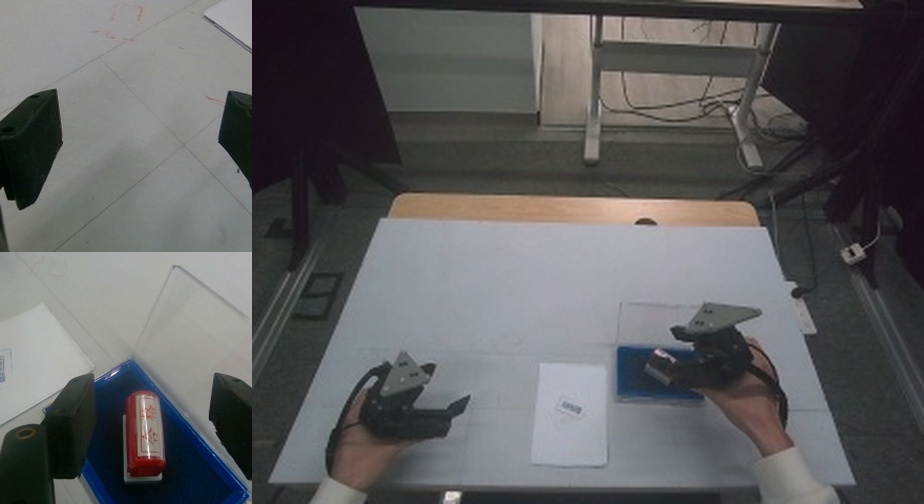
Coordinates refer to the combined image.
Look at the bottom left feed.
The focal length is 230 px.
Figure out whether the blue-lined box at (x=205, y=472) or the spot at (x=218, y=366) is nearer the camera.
the blue-lined box at (x=205, y=472)
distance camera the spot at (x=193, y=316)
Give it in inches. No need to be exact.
10 inches
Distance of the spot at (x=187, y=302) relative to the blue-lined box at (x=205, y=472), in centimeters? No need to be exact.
19 centimeters
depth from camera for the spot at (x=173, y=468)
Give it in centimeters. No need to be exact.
15 centimeters
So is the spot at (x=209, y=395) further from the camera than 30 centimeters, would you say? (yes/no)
no
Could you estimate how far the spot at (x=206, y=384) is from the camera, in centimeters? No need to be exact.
21 centimeters
